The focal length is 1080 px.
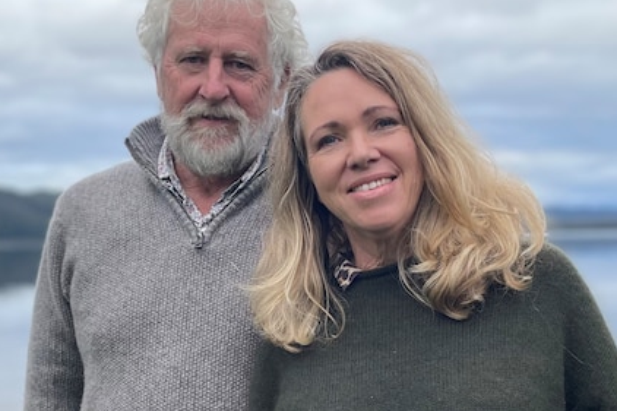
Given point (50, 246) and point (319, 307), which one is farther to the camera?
point (50, 246)

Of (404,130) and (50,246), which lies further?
(50,246)

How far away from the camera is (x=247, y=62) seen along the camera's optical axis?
2.45m

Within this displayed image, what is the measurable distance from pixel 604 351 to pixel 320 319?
55cm

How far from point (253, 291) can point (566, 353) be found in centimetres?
63

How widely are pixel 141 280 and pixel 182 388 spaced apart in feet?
0.90

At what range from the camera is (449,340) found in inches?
80.5

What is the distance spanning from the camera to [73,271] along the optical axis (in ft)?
8.37

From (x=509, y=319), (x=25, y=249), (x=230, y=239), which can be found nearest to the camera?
(x=509, y=319)

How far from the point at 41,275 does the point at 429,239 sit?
1.09 metres

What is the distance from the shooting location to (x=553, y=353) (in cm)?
203

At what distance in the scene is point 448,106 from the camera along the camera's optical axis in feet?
7.10

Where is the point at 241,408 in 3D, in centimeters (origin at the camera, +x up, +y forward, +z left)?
(-43, 227, 14)

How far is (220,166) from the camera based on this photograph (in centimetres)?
242

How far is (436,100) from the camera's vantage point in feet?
7.02

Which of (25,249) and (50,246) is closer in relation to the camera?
(50,246)

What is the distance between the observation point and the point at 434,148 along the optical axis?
2.11 metres

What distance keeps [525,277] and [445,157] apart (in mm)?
278

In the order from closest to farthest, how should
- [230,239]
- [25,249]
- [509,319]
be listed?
[509,319], [230,239], [25,249]

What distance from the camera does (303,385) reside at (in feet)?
6.85

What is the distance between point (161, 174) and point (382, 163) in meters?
0.66

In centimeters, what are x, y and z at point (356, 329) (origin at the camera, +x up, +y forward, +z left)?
(-24, 211, -9)

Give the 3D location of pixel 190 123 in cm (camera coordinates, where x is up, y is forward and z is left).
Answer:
(18, 244, 26)
